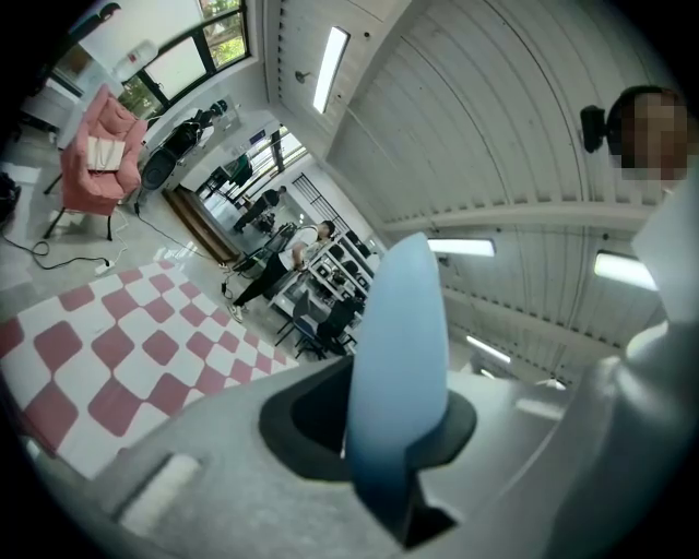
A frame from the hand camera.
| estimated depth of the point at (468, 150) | 1.218 meters. |
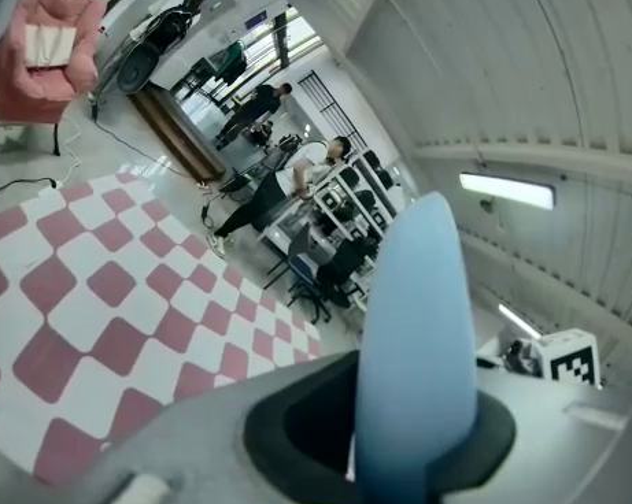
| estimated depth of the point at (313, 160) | 1.759 meters. |
